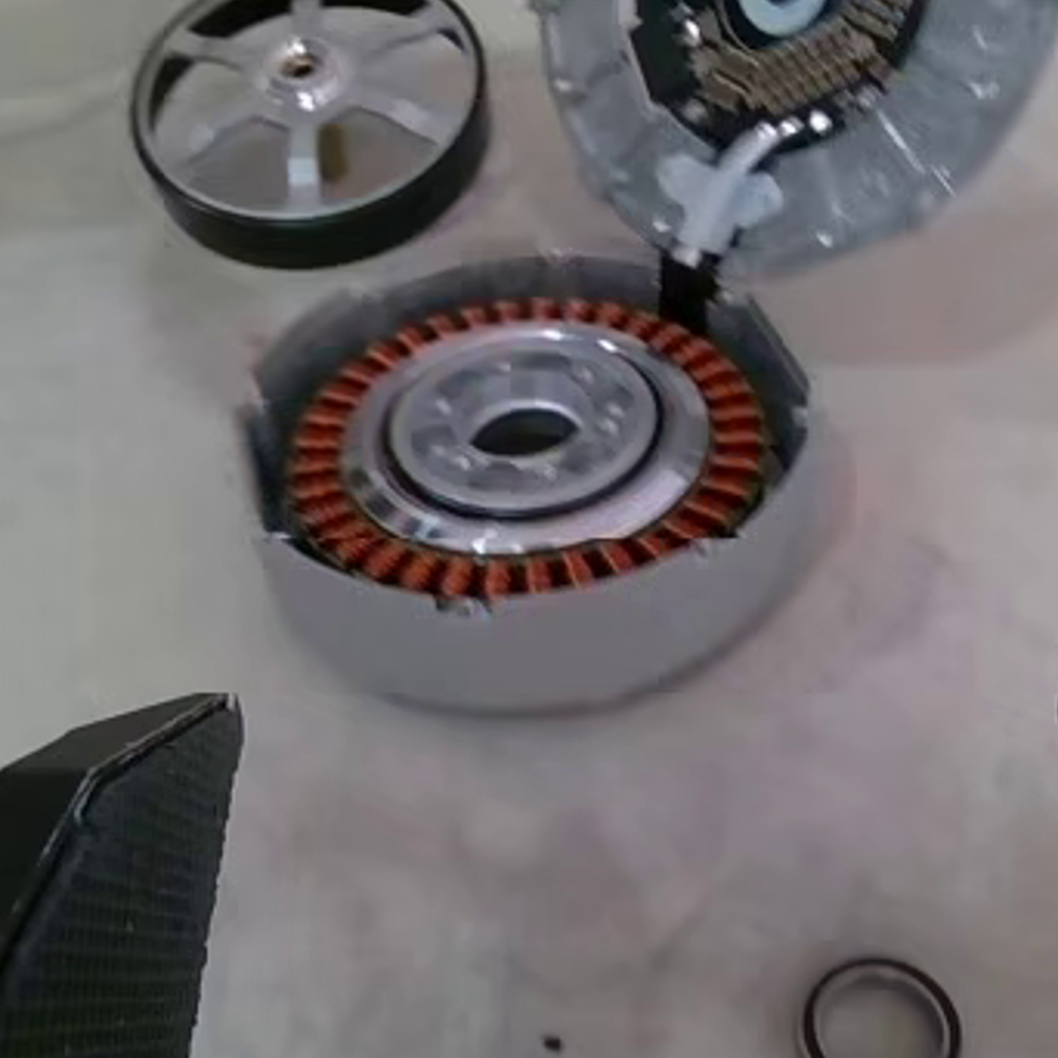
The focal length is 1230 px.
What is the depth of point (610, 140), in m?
0.22
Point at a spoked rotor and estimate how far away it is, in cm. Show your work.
Location: (310, 109)
Endpoints: (131, 112), (484, 112)
Span in the image = 484 - 131 = 353 px
Physical span ≈ 8.4 cm
Distance = focal length · physical span / span in the image = 1230 · 8.4 / 353 = 29.3 cm
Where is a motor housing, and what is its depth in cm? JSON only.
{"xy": [533, 502], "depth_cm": 18.9}
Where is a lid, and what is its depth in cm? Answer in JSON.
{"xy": [808, 41], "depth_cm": 19.5}
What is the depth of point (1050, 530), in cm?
20.9
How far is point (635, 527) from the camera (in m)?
0.18
